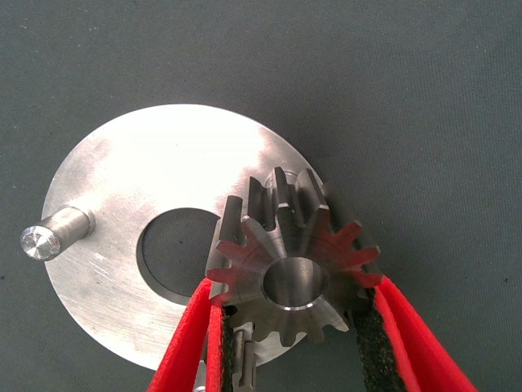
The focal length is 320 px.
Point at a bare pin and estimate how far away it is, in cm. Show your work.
Position in the image: (56, 232)
Edge pixels: (25, 252), (91, 212)
Span in pixels = √((91 - 25)² + (252 - 212)²) = 77 px
Actual span ≈ 3.0 cm
Depth = focal length × actual span / span in pixels = 320 × 3.0 / 77 = 12.5 cm
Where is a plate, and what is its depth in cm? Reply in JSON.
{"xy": [162, 156], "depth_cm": 13.3}
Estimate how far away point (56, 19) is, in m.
0.12
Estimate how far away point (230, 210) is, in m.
0.08
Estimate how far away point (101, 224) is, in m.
0.14
